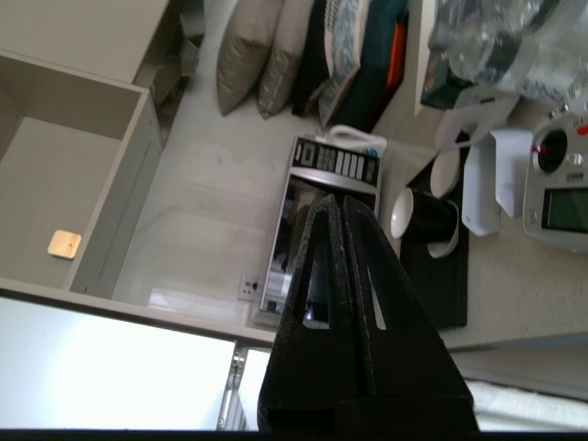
The photo places the microwave near (x=291, y=225) at a depth of 41.0 in.
The real-world distance between the counter near (x=556, y=288) and pixel (x=109, y=43) is approximately 54.2 in.
The counter near (x=556, y=288) appears at a camera distance of 17.5 in.
